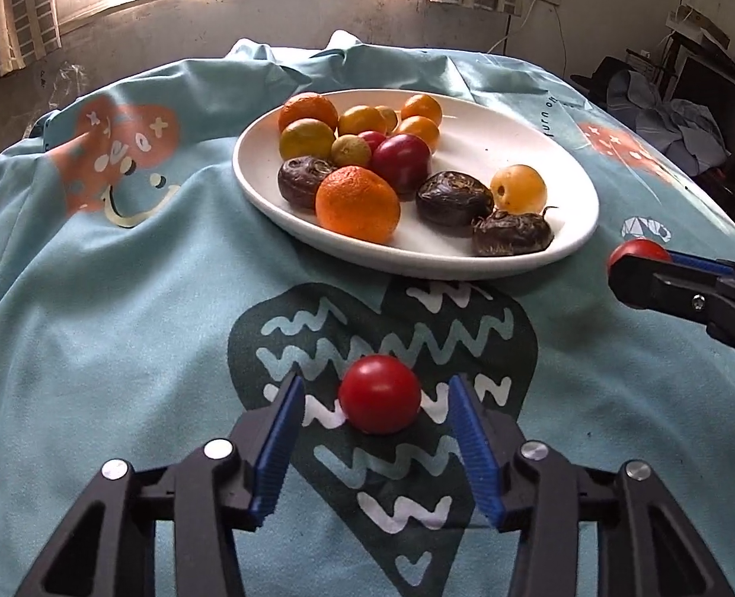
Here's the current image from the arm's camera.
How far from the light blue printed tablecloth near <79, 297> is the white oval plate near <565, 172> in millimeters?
342
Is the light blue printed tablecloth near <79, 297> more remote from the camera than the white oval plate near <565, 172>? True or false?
false
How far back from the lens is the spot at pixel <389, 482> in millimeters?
127
